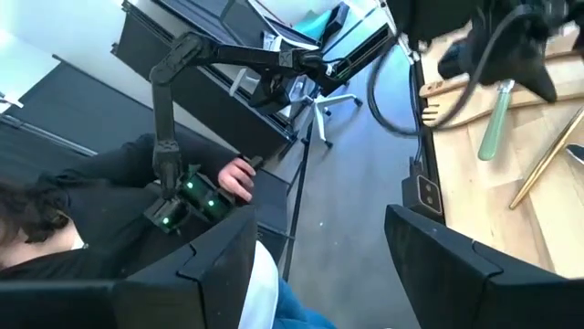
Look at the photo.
Operator: What's the camera's distance to the spot at <285, 87>? (Unit: feet)
Robot: 7
Operator: Depth of the spot at <377, 282> from the viewer? (Unit: feet)
Robot: 5
Operator: So how far away from us is the spot at <226, 87> in this picture? (Unit: feet)
Robot: 9
Operator: Between the spot at <109, 104> and the spot at <247, 21>, what's the distance? (Unit: feet)
Robot: 4
